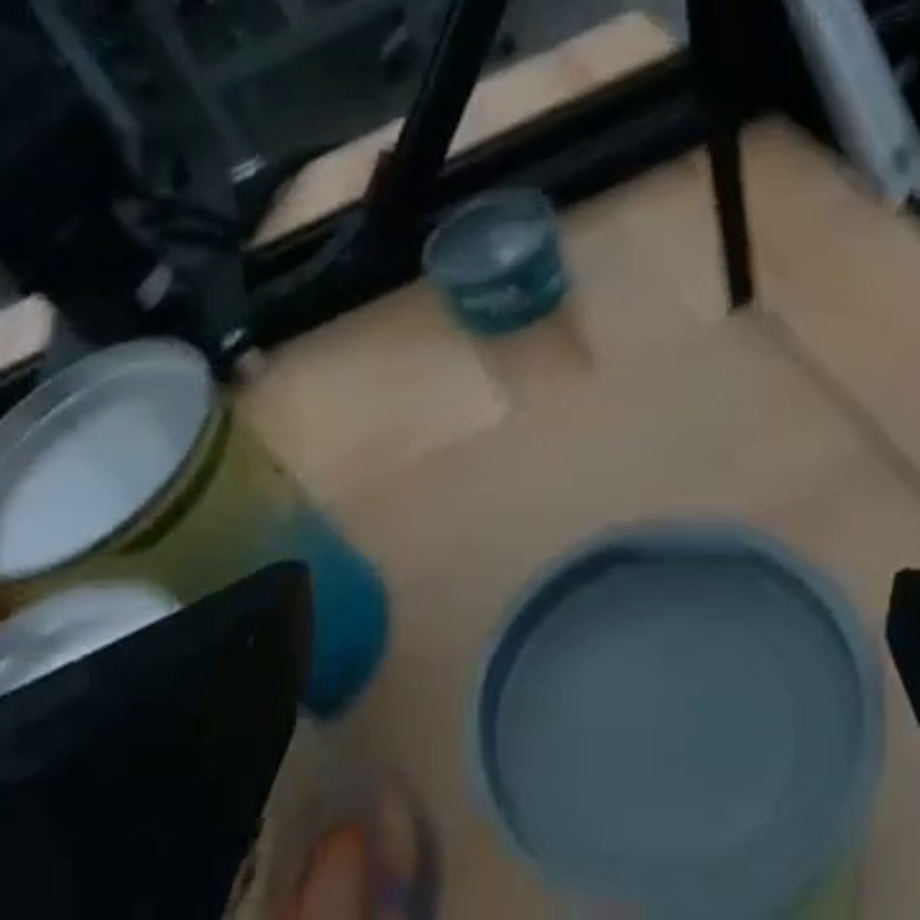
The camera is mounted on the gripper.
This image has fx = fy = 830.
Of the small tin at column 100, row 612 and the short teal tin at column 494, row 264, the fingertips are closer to the small tin.
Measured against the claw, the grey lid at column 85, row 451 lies left.
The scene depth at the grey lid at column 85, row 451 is 18.6 centimeters.
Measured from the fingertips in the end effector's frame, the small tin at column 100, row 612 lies 9.2 centimeters to the left, 2.1 centimeters down and 3.6 centimeters forward.
